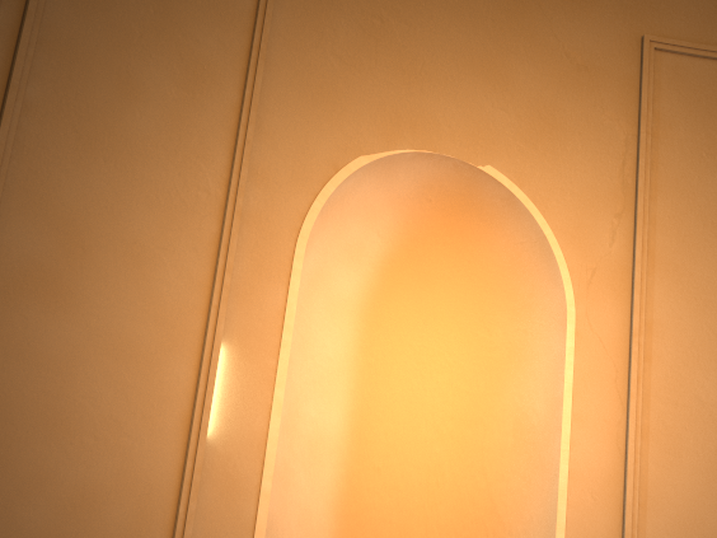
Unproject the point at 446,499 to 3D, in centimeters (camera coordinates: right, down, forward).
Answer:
(30, 77, 373)

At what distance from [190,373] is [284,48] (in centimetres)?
109

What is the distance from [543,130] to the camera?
12.7 ft

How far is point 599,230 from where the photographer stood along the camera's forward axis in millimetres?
3771

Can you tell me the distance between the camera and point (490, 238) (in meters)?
3.91

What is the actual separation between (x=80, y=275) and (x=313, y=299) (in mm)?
931

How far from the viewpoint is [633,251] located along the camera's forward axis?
3.76 meters

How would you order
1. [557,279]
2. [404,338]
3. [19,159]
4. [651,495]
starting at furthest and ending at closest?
[404,338] → [557,279] → [651,495] → [19,159]

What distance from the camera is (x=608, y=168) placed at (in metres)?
3.86

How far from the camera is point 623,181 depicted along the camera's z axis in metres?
3.86

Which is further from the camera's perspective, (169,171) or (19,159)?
(169,171)

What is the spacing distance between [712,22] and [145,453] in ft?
8.47

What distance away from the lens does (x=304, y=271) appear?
3.68 m

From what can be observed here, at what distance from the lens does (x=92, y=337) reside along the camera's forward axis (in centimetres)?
300

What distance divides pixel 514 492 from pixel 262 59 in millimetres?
1578

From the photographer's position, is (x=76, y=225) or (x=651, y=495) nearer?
(x=76, y=225)

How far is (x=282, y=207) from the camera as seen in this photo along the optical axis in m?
3.42

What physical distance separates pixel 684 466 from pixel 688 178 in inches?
40.2

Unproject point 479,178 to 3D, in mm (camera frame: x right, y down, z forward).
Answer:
(407, -301, 3788)

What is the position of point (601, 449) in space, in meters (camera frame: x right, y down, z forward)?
(0.77, 0.57, 3.49)

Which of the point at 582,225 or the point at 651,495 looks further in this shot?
the point at 582,225

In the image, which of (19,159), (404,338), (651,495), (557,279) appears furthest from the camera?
(404,338)

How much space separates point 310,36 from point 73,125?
34.7 inches
